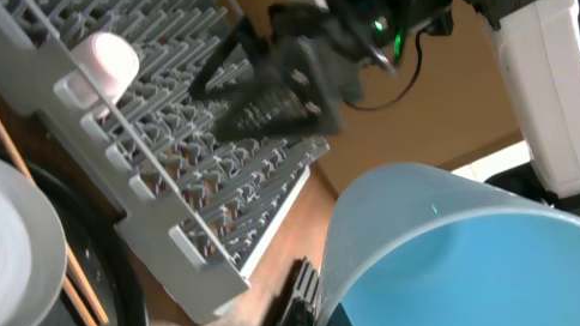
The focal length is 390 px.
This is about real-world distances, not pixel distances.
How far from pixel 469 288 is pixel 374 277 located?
0.033 meters

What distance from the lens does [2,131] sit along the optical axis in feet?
1.271

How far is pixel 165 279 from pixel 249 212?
20.3 centimetres

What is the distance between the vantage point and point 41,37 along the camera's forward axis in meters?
0.413

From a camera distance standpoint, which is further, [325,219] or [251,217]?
[325,219]

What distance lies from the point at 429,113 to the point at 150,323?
0.673 metres

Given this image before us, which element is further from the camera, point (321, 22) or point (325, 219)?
point (325, 219)

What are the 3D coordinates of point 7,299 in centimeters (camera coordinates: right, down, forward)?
(-24.0, 11.6, 34.2)

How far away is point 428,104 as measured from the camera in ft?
2.718

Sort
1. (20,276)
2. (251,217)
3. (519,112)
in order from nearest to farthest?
1. (519,112)
2. (20,276)
3. (251,217)

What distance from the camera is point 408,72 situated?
2.682 feet

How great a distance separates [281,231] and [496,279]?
2.091ft

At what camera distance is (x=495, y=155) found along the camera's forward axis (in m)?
0.818

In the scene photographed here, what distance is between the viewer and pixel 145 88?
1.956ft

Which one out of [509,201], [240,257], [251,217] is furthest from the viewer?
[251,217]

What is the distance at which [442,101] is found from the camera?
817mm

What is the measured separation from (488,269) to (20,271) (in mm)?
393

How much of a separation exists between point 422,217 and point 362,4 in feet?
0.759

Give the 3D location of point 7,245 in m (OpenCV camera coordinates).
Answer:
(-0.252, 0.074, 0.362)

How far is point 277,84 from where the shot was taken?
238 millimetres

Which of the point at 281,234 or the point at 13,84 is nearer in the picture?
the point at 13,84

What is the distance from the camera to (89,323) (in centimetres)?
38.2

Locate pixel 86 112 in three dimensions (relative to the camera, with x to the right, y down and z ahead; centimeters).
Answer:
(-21.2, -5.3, 42.7)
